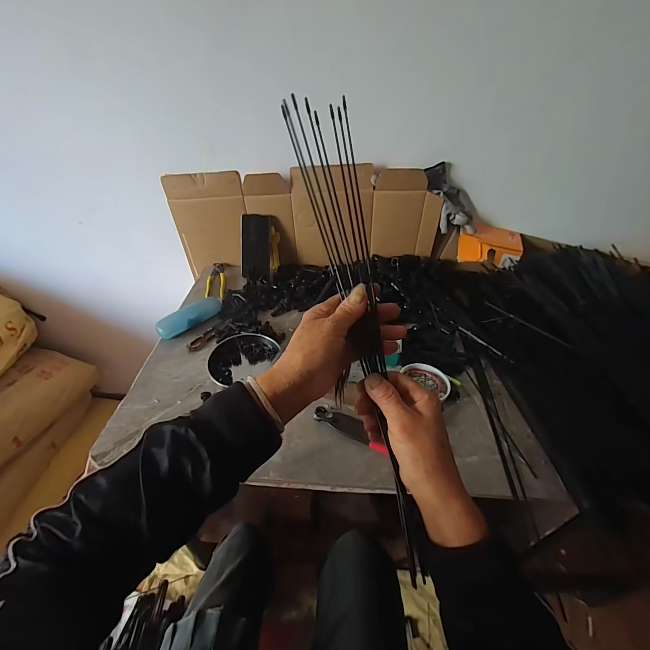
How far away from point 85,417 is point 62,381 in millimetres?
262

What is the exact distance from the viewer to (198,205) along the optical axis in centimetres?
84.5

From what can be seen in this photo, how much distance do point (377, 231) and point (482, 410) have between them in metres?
0.516

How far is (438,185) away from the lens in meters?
0.805

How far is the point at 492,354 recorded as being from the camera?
675mm

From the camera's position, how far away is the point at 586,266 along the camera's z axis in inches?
30.10

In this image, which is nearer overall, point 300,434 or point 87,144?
point 300,434

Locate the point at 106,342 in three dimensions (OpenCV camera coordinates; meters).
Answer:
(-0.875, 0.072, 1.233)

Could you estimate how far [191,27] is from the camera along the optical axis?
0.867m

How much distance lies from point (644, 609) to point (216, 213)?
169.7cm

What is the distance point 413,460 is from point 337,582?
1.430ft

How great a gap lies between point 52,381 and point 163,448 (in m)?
1.161

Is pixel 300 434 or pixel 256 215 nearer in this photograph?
pixel 300 434

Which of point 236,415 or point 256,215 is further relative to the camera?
point 256,215

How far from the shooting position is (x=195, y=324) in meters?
0.714

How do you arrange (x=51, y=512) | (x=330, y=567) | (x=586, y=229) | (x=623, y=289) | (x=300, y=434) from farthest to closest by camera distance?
1. (x=586, y=229)
2. (x=623, y=289)
3. (x=330, y=567)
4. (x=300, y=434)
5. (x=51, y=512)

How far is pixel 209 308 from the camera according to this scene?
0.741m

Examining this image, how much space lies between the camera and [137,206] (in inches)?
45.78

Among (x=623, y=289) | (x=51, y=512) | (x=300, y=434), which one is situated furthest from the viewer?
(x=623, y=289)

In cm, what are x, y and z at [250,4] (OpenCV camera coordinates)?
(-20.3, -86.1, 86.8)

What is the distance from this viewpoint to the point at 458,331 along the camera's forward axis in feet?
2.414

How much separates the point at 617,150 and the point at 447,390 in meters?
0.809

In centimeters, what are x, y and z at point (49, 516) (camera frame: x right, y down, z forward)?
(-19.6, 13.7, 21.6)
